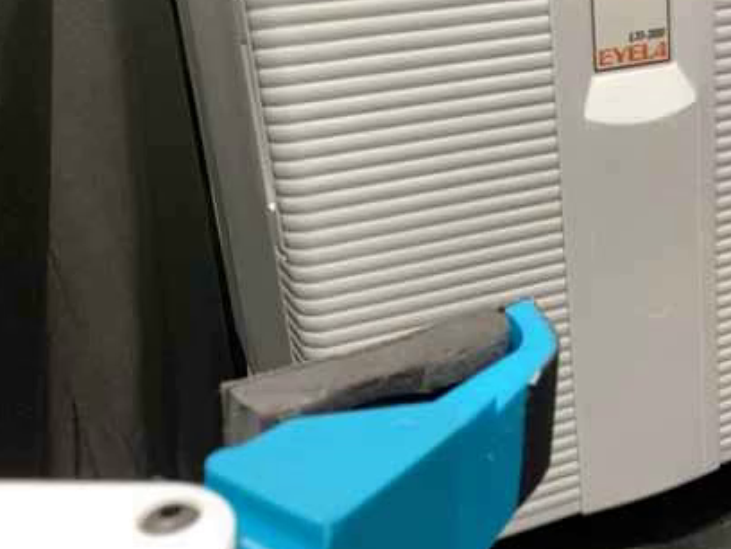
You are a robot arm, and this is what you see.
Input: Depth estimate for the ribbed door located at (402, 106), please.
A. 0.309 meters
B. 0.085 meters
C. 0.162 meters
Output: A. 0.309 meters
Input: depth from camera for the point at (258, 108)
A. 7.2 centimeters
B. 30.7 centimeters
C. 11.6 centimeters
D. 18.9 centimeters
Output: B. 30.7 centimeters
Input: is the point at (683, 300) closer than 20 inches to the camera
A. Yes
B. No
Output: A. Yes
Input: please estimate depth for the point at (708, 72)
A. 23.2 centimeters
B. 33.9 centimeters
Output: B. 33.9 centimeters
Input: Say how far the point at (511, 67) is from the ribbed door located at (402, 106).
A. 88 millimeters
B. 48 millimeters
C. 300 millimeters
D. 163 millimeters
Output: B. 48 millimeters
